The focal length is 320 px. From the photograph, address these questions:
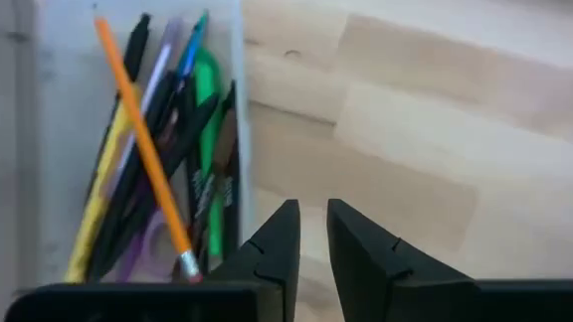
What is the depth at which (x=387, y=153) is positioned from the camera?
21.2 centimetres

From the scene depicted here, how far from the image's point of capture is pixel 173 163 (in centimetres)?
18.9

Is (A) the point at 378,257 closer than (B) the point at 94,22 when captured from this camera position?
Yes

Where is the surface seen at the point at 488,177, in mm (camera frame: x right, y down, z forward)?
(128, 10, 202)

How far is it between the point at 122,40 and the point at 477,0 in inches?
9.84

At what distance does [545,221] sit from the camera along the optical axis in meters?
0.196

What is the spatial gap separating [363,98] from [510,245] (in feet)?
0.428

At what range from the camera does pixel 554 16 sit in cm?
20.3

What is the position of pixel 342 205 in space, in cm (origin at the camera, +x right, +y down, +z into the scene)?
(1.7, 1.4, 10.0)

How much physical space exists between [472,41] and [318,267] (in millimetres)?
179

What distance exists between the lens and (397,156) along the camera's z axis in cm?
21.1

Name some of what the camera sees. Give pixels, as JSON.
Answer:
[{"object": "supplies", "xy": [161, 173]}]

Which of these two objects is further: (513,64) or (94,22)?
(94,22)

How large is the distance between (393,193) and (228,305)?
0.631 ft

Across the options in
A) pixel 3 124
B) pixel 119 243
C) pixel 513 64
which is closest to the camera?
pixel 119 243

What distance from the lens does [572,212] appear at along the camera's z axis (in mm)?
194

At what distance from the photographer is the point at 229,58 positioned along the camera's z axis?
0.747 feet

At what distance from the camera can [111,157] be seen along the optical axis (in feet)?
0.606
